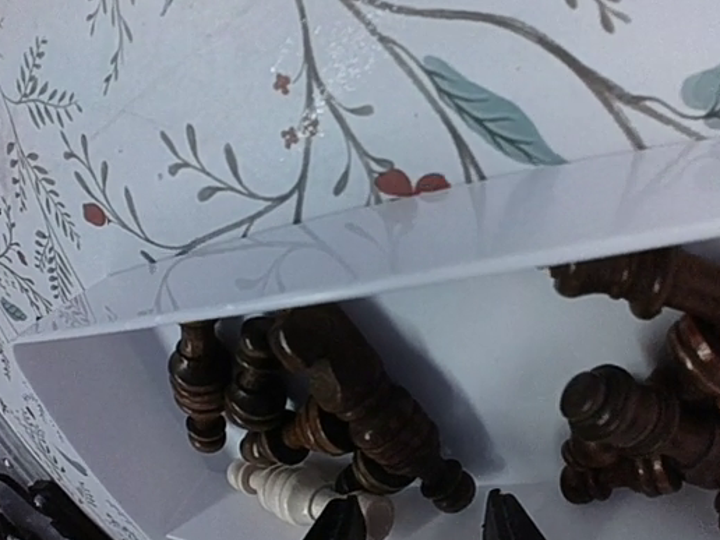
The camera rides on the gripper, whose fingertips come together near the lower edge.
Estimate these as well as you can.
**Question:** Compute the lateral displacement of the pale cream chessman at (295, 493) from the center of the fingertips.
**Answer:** 3 centimeters left

